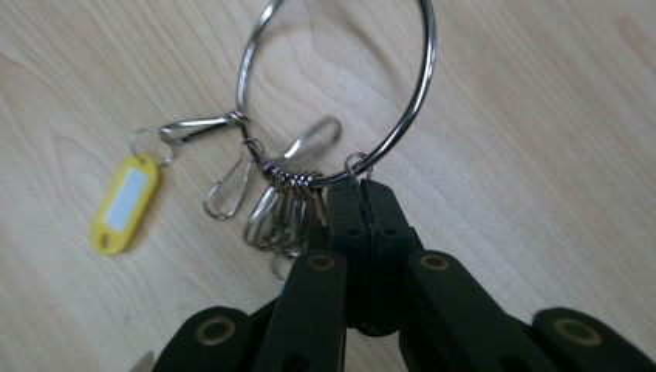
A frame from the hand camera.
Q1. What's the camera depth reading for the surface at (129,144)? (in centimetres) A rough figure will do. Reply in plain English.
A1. Its depth is about 15 cm.

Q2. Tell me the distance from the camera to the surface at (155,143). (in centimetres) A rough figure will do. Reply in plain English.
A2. Around 15 cm.

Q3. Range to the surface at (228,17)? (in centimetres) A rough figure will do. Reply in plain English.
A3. Around 15 cm.

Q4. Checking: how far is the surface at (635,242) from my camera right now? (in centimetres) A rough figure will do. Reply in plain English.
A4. About 14 cm.

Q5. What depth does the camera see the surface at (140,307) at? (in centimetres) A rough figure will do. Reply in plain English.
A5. 15 cm from the camera.

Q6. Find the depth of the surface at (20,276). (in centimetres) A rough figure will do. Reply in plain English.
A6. 15 cm from the camera.

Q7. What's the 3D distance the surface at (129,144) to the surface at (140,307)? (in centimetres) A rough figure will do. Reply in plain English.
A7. It's about 7 cm.

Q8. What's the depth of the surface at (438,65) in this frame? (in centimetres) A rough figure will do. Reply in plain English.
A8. About 14 cm from the camera.

